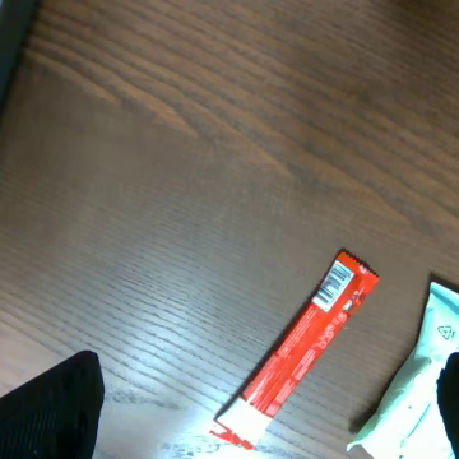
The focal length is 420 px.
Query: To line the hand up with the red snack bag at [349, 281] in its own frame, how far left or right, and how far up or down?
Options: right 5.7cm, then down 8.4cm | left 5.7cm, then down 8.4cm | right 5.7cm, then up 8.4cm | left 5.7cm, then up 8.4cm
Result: right 5.7cm, then down 8.4cm
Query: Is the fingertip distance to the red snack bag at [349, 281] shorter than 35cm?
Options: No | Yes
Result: Yes
